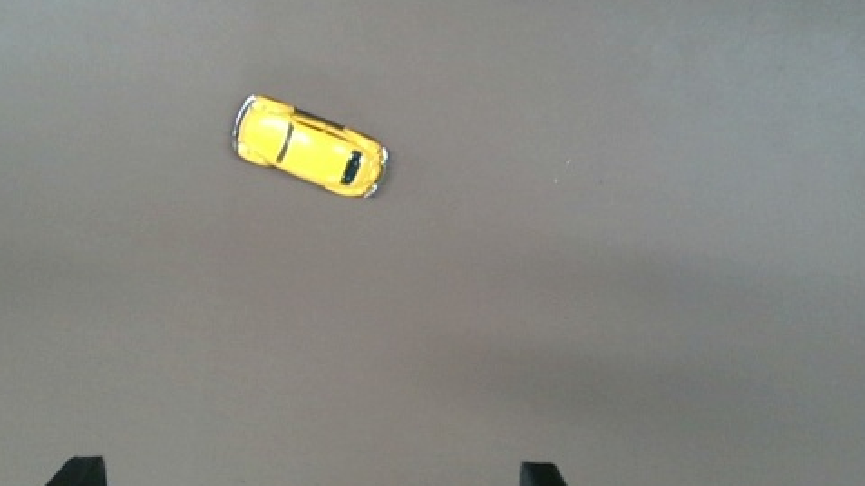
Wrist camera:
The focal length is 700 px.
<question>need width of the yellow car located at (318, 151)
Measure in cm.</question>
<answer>4.5 cm, roughly.</answer>
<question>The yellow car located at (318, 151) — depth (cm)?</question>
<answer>Somewhere near 49.3 cm.</answer>
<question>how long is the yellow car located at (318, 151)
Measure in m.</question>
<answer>I make the yellow car located at (318, 151) about 0.112 m.</answer>
